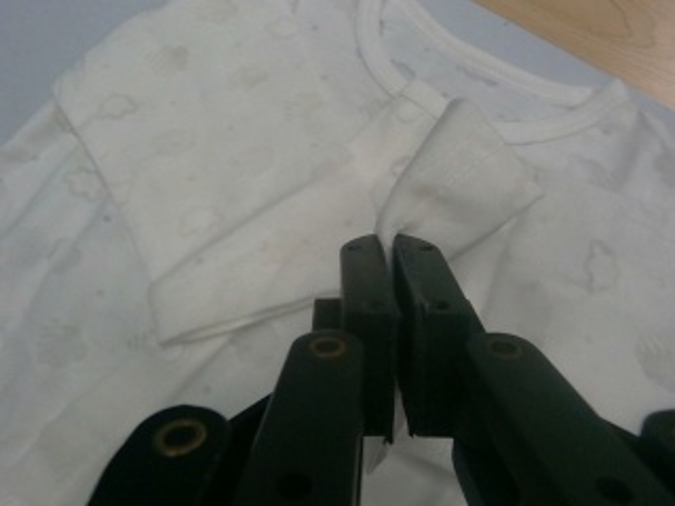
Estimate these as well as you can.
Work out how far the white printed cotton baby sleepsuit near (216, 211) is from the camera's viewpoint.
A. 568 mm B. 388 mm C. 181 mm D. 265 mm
C.
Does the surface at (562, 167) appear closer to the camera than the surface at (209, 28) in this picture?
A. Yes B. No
A.
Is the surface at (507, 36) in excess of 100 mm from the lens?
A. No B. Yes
B.
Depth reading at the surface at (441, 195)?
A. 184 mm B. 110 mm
B.
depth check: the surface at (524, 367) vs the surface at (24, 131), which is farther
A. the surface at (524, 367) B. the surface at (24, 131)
B.
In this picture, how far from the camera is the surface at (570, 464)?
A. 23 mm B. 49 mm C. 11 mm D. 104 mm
B.
